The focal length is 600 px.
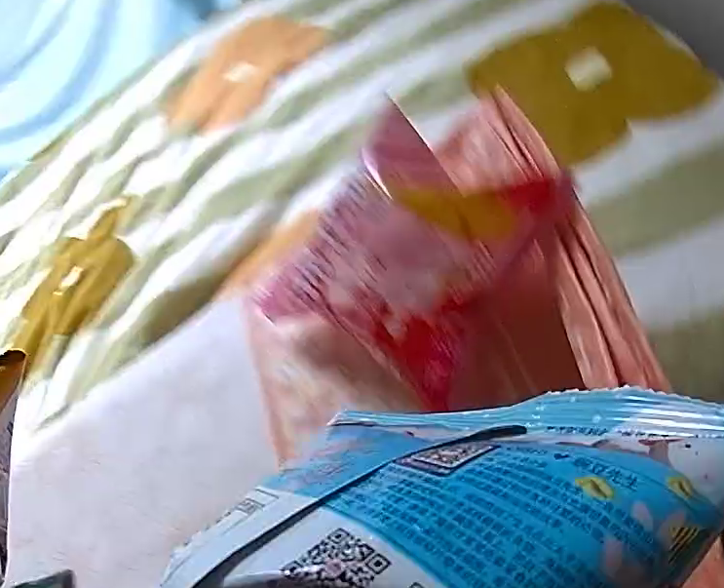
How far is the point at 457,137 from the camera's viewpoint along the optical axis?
30.7cm

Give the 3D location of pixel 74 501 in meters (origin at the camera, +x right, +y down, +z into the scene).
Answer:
(-0.160, 0.107, 0.289)

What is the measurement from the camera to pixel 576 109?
0.52 m

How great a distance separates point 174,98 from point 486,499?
3.048ft

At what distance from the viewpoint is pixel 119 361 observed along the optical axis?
56.8 cm

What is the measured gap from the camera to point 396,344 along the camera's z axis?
0.21 m

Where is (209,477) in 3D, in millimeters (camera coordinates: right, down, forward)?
(-70, 83, 260)

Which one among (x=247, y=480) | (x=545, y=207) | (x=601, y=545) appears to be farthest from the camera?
(x=247, y=480)

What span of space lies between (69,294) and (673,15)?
0.93 m

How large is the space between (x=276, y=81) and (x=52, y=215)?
423 millimetres

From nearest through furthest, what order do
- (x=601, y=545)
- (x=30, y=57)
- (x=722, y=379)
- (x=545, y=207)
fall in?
(x=601, y=545) < (x=545, y=207) < (x=722, y=379) < (x=30, y=57)

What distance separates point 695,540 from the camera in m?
0.07

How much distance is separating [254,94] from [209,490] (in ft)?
2.15

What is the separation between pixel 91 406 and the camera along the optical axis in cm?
32.6

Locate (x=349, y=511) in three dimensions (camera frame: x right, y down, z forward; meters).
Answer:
(-0.002, 0.030, 0.079)

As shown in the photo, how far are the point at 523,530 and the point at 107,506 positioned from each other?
269mm

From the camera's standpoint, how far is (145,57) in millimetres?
1235

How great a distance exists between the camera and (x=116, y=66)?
1224 mm

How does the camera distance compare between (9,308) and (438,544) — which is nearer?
(438,544)

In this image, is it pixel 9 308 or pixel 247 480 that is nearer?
pixel 247 480

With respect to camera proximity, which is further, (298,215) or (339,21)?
(339,21)

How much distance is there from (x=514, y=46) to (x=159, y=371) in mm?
521

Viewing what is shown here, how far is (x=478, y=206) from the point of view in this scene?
206 millimetres
